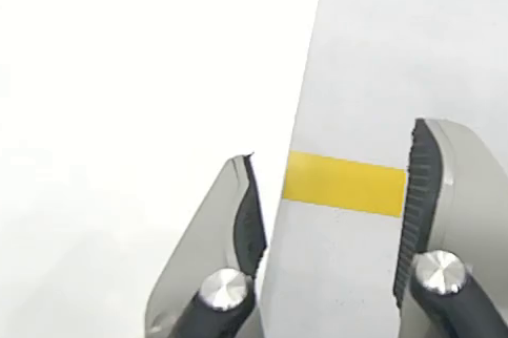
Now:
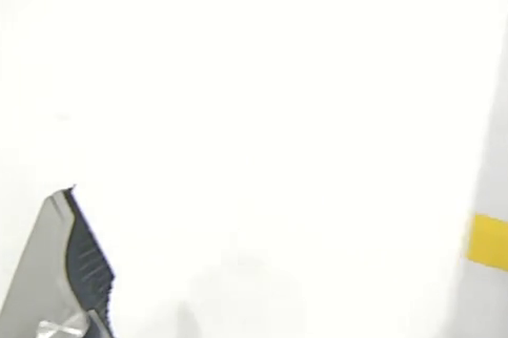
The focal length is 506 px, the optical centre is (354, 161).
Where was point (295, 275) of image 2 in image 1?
[73, 247]
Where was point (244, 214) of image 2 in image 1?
[9, 185]
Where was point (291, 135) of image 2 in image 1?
[70, 89]
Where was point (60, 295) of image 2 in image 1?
moved
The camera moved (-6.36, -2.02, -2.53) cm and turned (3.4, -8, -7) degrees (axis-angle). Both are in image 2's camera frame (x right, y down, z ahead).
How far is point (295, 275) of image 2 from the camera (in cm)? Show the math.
Same point in image 1: (73, 247)
Lens distortion: small
Without the rotation = (73, 247) rotated by (-3.4, 8, 7) degrees = (148, 243)
Parallax in x = 148 - 295 = -147 px
Pixels from centre = 148 - 354 = -206 px
Depth = (focal length × move right - pixels from centre × move ahead) / parallax = (506 × (-6.36) - (-206) × (-2.53)) / (-147) = (-3218.16 - 521.18) / (-147) = -3739.34 / (-147) = 25.4 cm
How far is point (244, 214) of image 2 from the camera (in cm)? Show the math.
Same point in image 1: (9, 185)
Lens distortion: small
Without the rotation = (9, 185) rotated by (-3.4, 8, 7) degrees = (101, 177)
Parallax in x = 101 - 244 = -143 px
Pixels from centre = 101 - 354 = -253 px
Depth = (focal length × move right - pixels from centre × move ahead) / parallax = (506 × (-6.36) - (-253) × (-2.53)) / (-143) = (-3218.16 - 640.09) / (-143) = -3858.25 / (-143) = 27.0 cm
